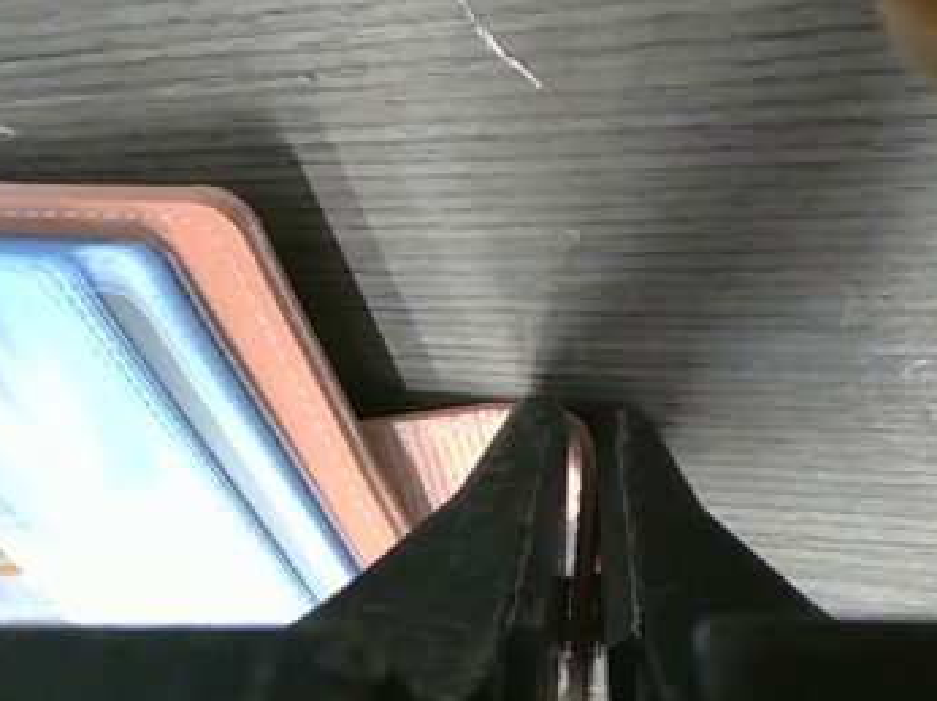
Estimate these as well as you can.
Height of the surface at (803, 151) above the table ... 0.000 meters.
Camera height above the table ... 0.094 meters.
